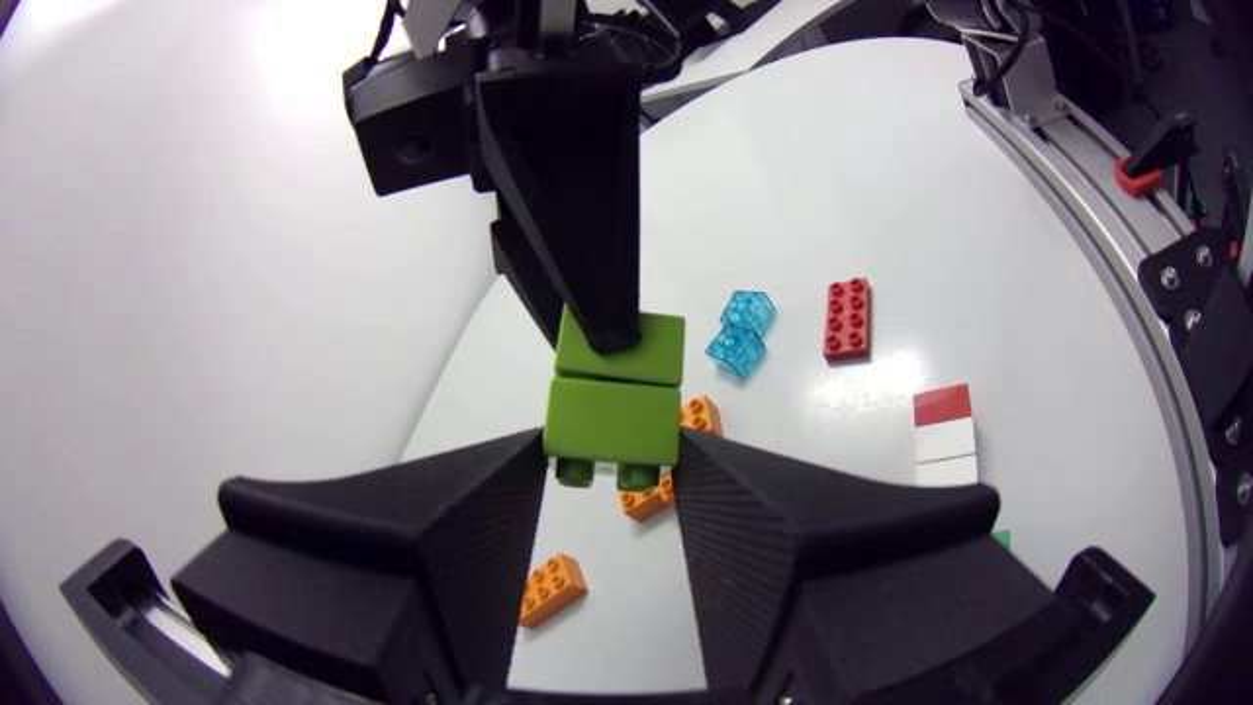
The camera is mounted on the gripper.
I'm curious how wide the green brick near (611, 422) is. (in mm) No need to be exact. -> 18 millimeters
Tell me how long the green brick near (611, 422) is, end to end. (in mm) No need to be exact. -> 31 millimeters
If I drew a straight line from the green brick near (611, 422) to the blue brick near (737, 349), how long would it be (mm)? No need to be exact. -> 233 millimeters
Range to the green brick near (611, 422) (mm)? No need to be exact. -> 103 millimeters
